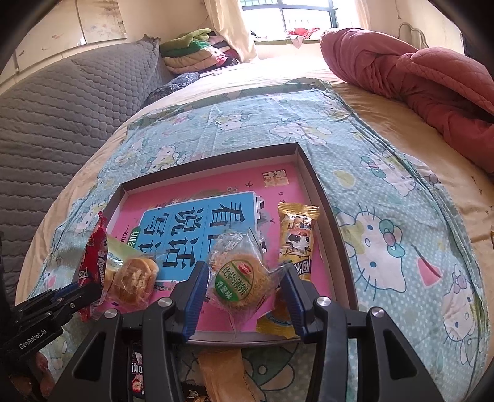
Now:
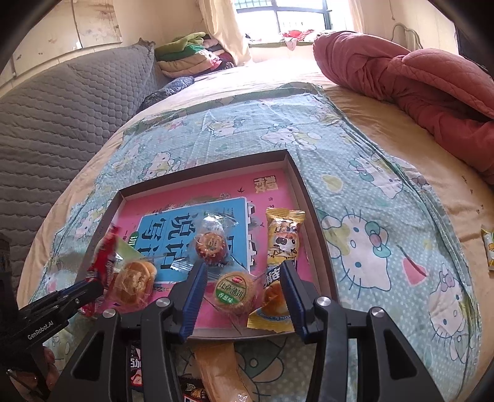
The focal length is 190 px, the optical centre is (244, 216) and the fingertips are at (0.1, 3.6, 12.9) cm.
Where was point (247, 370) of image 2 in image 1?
[255, 377]
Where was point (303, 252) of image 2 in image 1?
[317, 250]
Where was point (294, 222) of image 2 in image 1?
[308, 218]
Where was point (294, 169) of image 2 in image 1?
[306, 163]
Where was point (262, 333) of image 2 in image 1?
[272, 338]
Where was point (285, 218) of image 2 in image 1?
[298, 214]
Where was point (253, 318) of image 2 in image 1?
[263, 322]
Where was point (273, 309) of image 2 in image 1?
[285, 313]
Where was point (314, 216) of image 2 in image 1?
[329, 211]
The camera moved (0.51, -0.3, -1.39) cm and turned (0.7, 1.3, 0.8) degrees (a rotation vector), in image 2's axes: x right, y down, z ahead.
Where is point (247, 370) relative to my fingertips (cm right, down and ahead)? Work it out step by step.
Match in image 1: (255, 377)
Lens distortion: too large to triangulate
Depth ~ 11.8 cm
Right of the camera ~ 0.2 cm
Down from the camera ~ 12.6 cm
Offset = (right, down, depth) - fingertips = (0.2, 12.6, 11.8) - (0.1, 3.6, 12.9) = (0.1, 9.0, -1.1) cm
Is that point where the fingertips would close? no
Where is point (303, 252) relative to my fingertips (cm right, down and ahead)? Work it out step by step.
Match in image 1: (317, 250)
Lens distortion: too large to triangulate
Depth ~ 17.3 cm
Right of the camera ~ 5.6 cm
Down from the camera ~ 3.4 cm
Offset = (right, down, depth) - fingertips = (5.6, 3.4, 17.3) - (0.1, 3.6, 12.9) = (5.5, -0.2, 4.4) cm
Is that point where the fingertips would close? no
